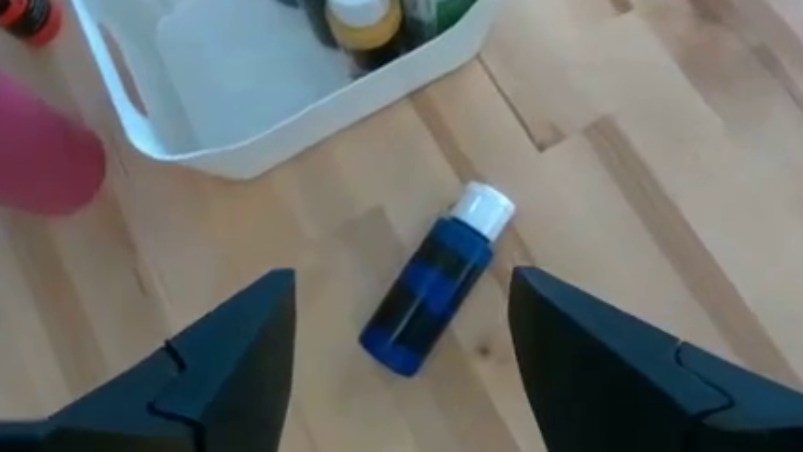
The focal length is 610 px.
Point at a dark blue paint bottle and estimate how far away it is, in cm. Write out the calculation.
Pixel: (430, 288)
Endpoints: (382, 362), (498, 188)
Span in pixels = √((498 − 382)² + (362 − 188)²) = 209 px
Actual span ≈ 10.1 cm
Depth = focal length × actual span / span in pixels = 610 × 10.1 / 209 = 29.5 cm
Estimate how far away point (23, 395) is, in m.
0.34
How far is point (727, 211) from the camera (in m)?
0.30
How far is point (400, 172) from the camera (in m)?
0.34
